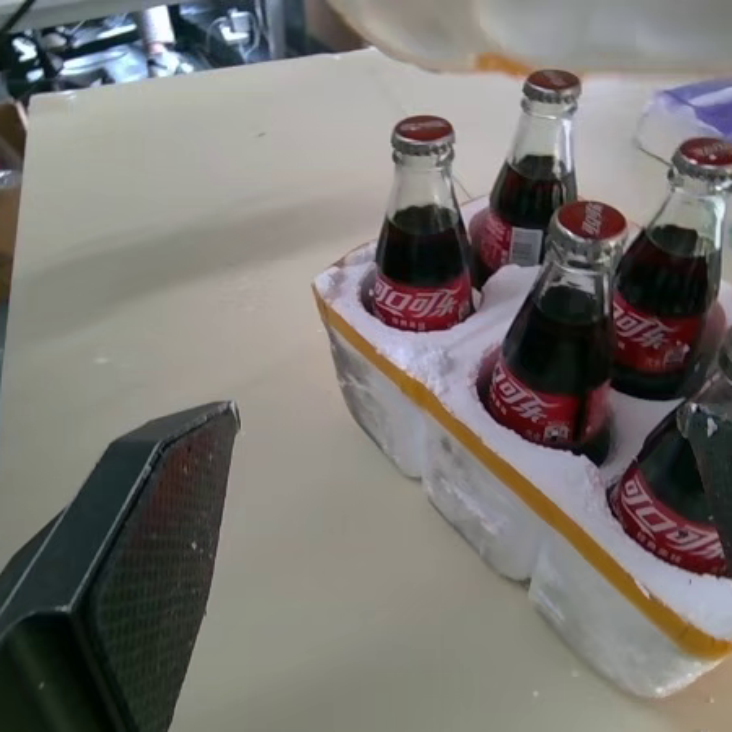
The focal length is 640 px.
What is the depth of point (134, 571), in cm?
6.5
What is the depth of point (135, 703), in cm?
6.5
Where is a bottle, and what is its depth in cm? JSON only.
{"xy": [666, 280], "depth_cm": 27.9}
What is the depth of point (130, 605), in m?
0.064
